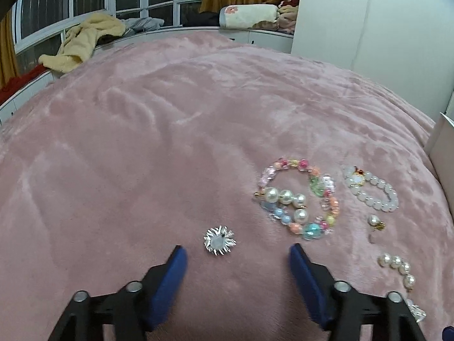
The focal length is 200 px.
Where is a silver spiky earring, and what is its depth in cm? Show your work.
Pixel: (220, 241)
Edges: (215, 227), (223, 255)
Apparent span = √((223 − 215)² + (255 − 227)²) = 29 px
Real span ≈ 1.9 cm
Depth = focal length × real span ÷ apparent span = 200 × 1.9 ÷ 29 = 13.1 cm
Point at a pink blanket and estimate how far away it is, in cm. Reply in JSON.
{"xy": [138, 144], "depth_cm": 16.5}
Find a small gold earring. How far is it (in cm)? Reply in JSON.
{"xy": [376, 223], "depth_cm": 14.8}
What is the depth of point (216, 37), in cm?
51.4
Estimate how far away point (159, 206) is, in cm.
13.4
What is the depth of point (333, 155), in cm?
19.6
